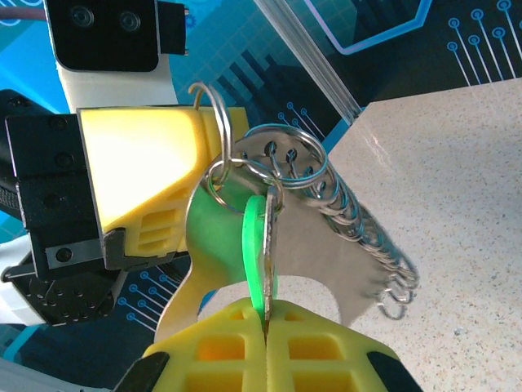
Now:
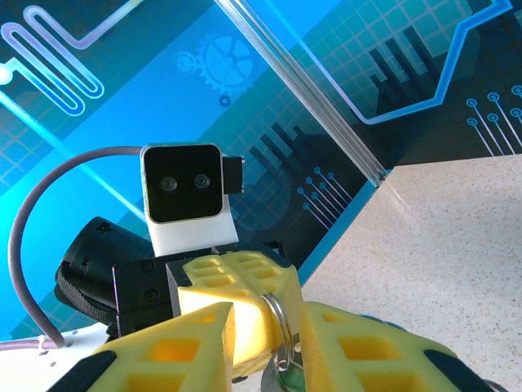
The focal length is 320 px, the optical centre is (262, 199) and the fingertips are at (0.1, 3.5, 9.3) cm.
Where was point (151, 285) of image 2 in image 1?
[62, 147]
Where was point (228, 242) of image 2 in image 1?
[165, 104]
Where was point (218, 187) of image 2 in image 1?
[152, 35]
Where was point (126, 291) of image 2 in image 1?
[27, 152]
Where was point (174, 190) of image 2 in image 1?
[91, 27]
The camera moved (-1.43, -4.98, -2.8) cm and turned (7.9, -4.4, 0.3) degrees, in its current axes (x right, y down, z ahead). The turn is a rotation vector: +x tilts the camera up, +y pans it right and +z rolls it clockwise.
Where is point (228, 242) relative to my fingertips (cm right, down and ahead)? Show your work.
In image 1: (165, 104)
Lens distortion: small
Without the rotation = (165, 104) rotated by (-7.9, 4.4, -0.3) degrees = (193, 152)
Disparity in y = 152 - 242 = -90 px
Pixels from centre = 152 - 199 = -47 px
Depth = (focal length × move down - pixels from centre × move ahead) / disparity = (320 × (-4.98) - (-47) × (-2.8)) / (-90) = (-1593.6 - 131.6) / (-90) = -1725.2 / (-90) = 19.2 cm
Right of the camera = (x - centre x) × depth / focal length = (228 - 262) × 19.2 / 320 = -2.0 cm
Down from the camera = (y - centre y) × depth / focal length = (242 - 199) × 19.2 / 320 = 2.6 cm
From the fingertips = (right, down, depth) - fingertips = (-2.0, 2.6, 19.2) - (0.1, 3.5, 9.3) = (-2.1, -0.9, 9.9) cm
Is that point where the fingertips would close? no
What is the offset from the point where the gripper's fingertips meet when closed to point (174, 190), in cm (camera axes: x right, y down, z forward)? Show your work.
In image 1: (91, 27)
Lens distortion: small
Without the rotation = (91, 27) rotated by (-7.9, 4.4, -0.3) degrees = (130, 86)
Disparity in y = 86 - 190 = -104 px
Pixels from centre = 86 - 199 = -113 px
Depth = (focal length × move down - pixels from centre × move ahead) / disparity = (320 × (-4.98) - (-113) × (-2.8)) / (-104) = (-1593.6 - 316.4) / (-104) = -1910 / (-104) = 18.4 cm
Right of the camera = (x - centre x) × depth / focal length = (174 - 262) × 18.4 / 320 = -5.1 cm
Down from the camera = (y - centre y) × depth / focal length = (190 - 199) × 18.4 / 320 = -0.5 cm
From the fingertips = (right, down, depth) - fingertips = (-5.1, -0.5, 18.4) - (0.1, 3.5, 9.3) = (-5.2, -4.0, 9.1) cm
Is that point where the fingertips would close? no
